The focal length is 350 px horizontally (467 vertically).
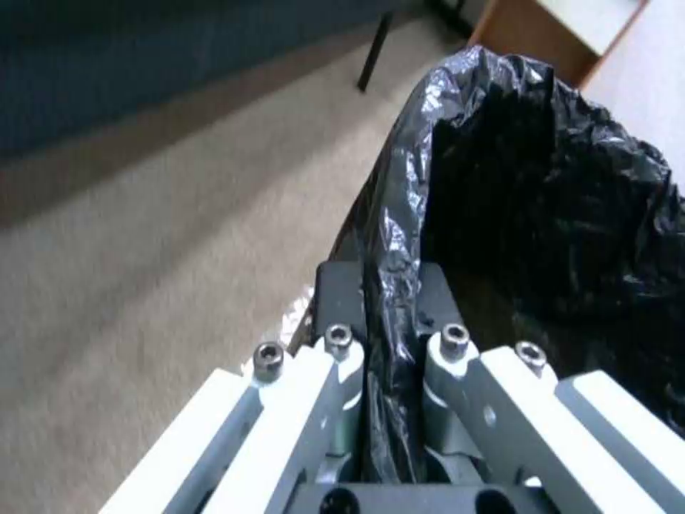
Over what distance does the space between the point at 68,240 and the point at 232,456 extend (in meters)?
0.46

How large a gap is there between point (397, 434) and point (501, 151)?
5.28 inches

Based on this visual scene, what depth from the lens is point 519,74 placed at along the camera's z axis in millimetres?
160

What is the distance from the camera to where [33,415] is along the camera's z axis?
32.7cm

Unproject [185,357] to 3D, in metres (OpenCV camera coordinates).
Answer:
(-0.185, 0.090, 0.415)

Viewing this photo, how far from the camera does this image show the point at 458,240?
20.8 centimetres

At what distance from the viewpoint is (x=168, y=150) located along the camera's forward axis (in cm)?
55.7

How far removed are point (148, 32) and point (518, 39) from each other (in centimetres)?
161.0

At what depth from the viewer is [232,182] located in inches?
22.97

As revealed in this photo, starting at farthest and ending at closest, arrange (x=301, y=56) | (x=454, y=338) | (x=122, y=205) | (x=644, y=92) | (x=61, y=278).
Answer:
(x=644, y=92)
(x=301, y=56)
(x=122, y=205)
(x=61, y=278)
(x=454, y=338)

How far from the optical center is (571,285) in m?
0.21

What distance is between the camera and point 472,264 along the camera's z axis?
0.712ft

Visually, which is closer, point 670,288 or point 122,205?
point 670,288

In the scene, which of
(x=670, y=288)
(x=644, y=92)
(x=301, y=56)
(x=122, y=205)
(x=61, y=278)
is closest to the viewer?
(x=670, y=288)

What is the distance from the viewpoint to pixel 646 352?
0.19 m

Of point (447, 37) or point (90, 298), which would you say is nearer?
point (90, 298)

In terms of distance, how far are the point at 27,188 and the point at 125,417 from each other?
0.26 meters

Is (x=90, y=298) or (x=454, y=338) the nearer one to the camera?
(x=454, y=338)

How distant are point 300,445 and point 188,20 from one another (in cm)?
29.2

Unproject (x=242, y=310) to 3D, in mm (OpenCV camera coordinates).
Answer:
(-133, 55, 477)

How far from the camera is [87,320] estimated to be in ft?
1.27

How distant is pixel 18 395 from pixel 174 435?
0.39 m

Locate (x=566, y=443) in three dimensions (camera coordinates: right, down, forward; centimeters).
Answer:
(3.9, 2.4, 5.9)
